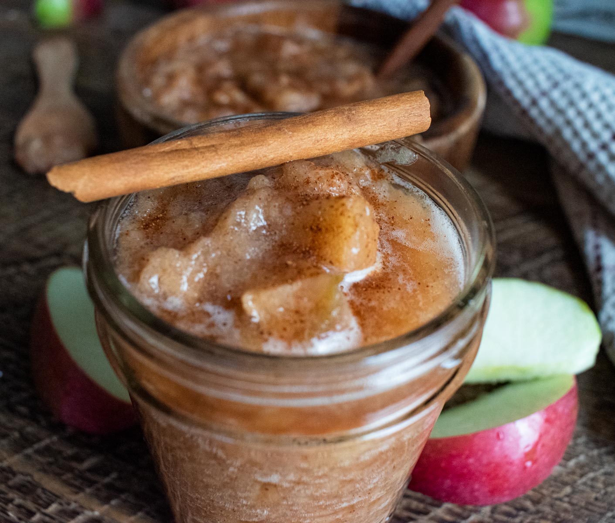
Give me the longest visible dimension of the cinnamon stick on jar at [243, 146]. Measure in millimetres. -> 79mm
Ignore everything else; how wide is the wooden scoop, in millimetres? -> 23mm
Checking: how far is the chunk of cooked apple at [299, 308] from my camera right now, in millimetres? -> 197mm
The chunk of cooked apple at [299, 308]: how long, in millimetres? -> 19mm
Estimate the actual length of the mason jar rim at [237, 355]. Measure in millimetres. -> 76mm
